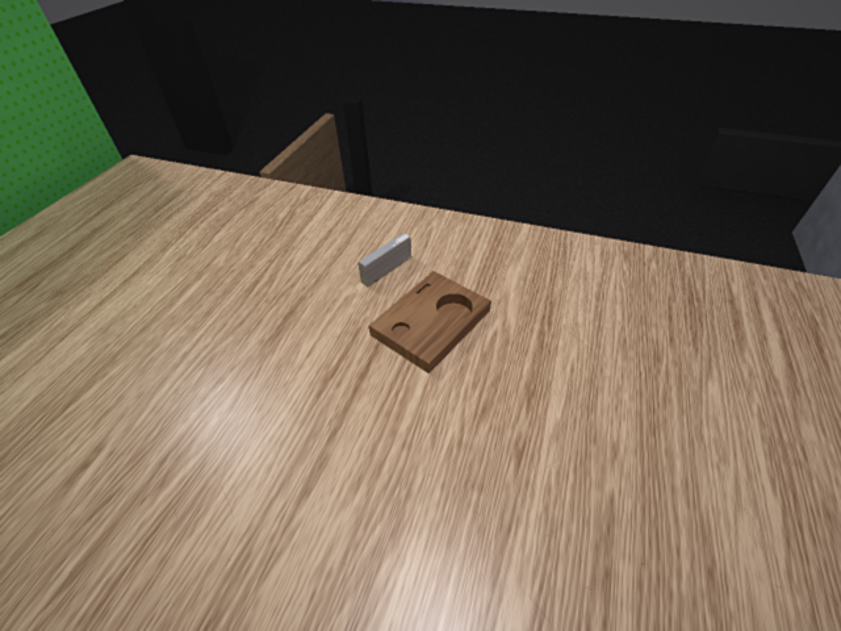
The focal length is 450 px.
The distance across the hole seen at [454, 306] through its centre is 3 cm.
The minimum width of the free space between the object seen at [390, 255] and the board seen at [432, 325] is 4 cm.
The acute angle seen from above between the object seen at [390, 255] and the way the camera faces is 44 deg.
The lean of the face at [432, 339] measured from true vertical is 90 deg.
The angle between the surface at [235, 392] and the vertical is 90 deg.
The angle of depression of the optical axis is 47 deg.
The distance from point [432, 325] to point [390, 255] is 9 cm.
